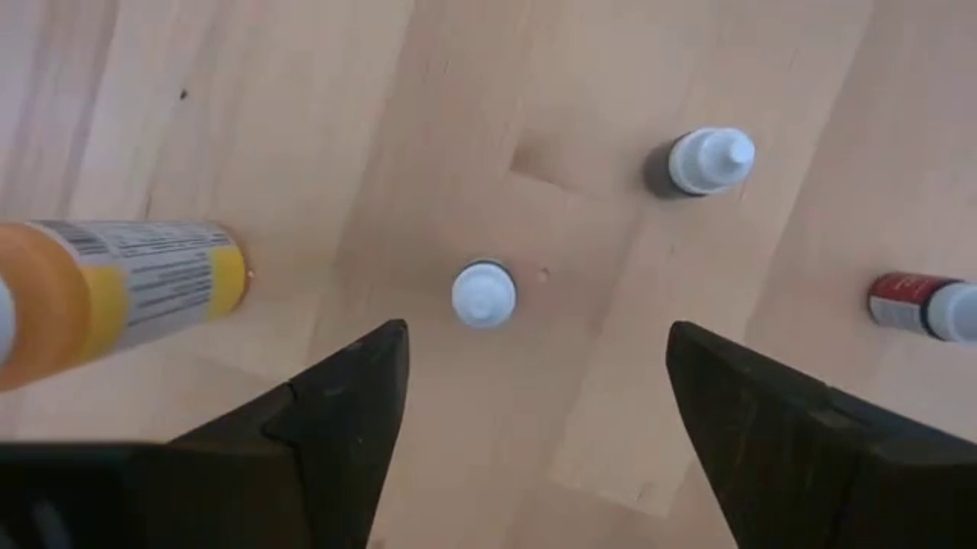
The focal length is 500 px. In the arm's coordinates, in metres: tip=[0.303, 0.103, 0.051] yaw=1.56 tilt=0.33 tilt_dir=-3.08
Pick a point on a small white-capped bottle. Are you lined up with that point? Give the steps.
Small white-capped bottle: at (484, 293)
Where the gripper would land: (523, 322)
Gap right in the picture: about -0.011 m
Gap up in the picture: about 0.013 m
Picture right, in the arm's axes = (cos(yaw), sin(yaw)) = (cos(1.56), sin(1.56)) = (0.011, 1.000)
Picture up, in the arm's axes = (-sin(yaw), cos(yaw)) = (-1.000, 0.011)
Move = gap right * picture right + gap up * picture up = -0.011 * (0.011, 1.000) + 0.013 * (-1.000, 0.011) = (-0.013, -0.011) m
Goal = tip + move = (0.303, 0.103) + (-0.013, -0.011) = (0.290, 0.092) m
Length of the move = sqrt((-0.013)^2 + (-0.011)^2) = 0.017 m
Lined up (within 0.02 m)? 0.017 < 0.02, so yes
